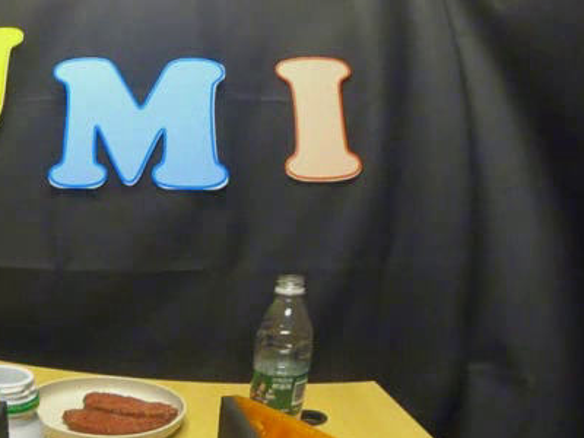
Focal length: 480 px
Question: Measure the white plate seen at 155,432 to pixel 35,228, straight line.
Answer: 24.1 inches.

Question: I'd like the distance from the camera to the white plate seen at 155,432.
Answer: 17.6 inches.

Question: Work out which of pixel 269,326 and pixel 111,215 is closer to the camera.
Answer: Pixel 269,326.

